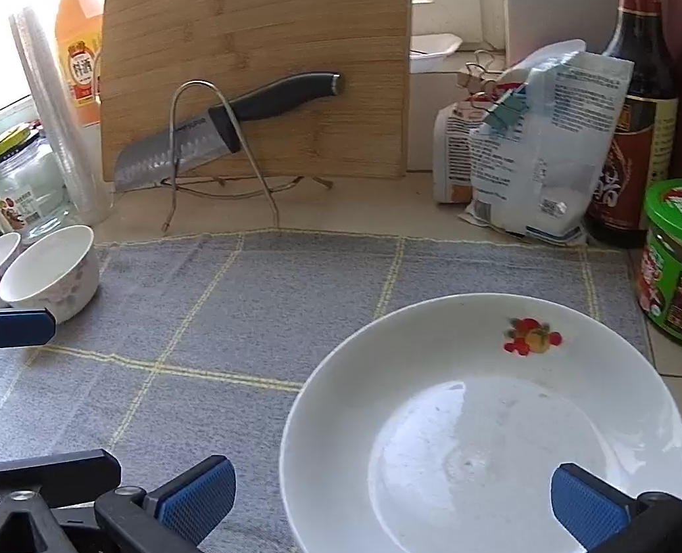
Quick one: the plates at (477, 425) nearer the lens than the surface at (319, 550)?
no
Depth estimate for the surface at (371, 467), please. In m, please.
0.220 m, roughly.
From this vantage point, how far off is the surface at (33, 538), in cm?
Depth: 6.9 cm.
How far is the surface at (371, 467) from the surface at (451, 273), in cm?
I'd say 17.4 cm.
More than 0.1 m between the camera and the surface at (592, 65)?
yes
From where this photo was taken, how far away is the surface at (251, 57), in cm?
Around 39.6 cm.
